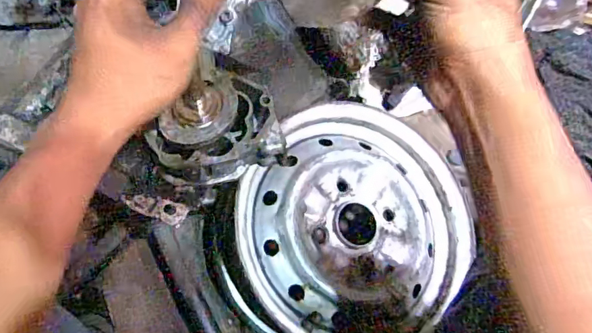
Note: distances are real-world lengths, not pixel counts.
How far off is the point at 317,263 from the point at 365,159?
17.1 centimetres

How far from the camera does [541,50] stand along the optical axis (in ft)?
3.10

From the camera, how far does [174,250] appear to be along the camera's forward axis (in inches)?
28.32

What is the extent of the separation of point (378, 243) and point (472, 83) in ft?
1.43

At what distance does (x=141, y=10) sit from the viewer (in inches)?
10.08

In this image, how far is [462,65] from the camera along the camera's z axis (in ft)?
0.90

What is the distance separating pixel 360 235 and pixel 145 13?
62.1cm

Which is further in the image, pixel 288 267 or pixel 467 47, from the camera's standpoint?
pixel 288 267

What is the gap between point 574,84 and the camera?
3.070 ft

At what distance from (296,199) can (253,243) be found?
81mm

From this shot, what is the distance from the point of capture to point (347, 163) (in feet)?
2.31

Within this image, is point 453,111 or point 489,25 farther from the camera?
point 453,111

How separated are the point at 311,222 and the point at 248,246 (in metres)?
0.10

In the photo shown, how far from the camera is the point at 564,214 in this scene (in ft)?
0.90

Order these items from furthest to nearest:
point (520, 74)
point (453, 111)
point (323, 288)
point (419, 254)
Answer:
1. point (419, 254)
2. point (323, 288)
3. point (453, 111)
4. point (520, 74)

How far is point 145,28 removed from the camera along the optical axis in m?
0.26

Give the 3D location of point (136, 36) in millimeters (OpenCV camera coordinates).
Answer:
(-91, -74, 259)

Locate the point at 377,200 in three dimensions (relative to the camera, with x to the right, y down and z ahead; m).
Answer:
(0.119, 0.050, 0.707)

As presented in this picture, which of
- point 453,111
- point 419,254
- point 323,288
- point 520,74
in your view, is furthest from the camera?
point 419,254

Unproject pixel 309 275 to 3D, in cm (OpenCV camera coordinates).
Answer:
(1.6, 14.2, 62.1)

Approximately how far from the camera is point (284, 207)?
2.078 feet

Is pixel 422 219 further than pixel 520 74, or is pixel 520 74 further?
pixel 422 219

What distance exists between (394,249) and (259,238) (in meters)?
0.19
